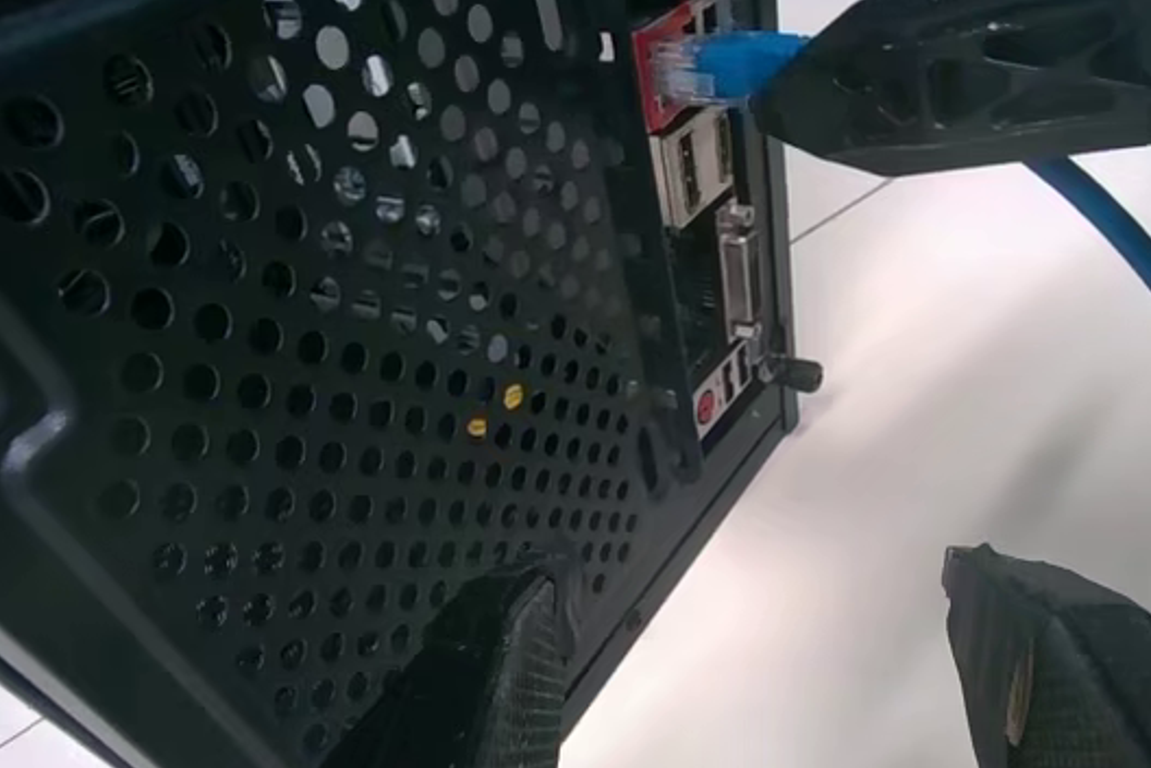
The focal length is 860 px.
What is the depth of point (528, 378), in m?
0.158
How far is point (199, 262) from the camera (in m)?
0.101
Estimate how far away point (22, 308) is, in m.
0.086
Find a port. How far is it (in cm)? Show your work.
Pixel: (689, 175)
Edge pixels: (685, 116), (701, 213)
Size in pixels = sqrt((701 - 685)^2 + (213 - 116)^2) = 98 px
Real size ≈ 2.1 cm
Depth = focal length * real size / size in pixels = 860 * 2.1 / 98 = 18.4 cm
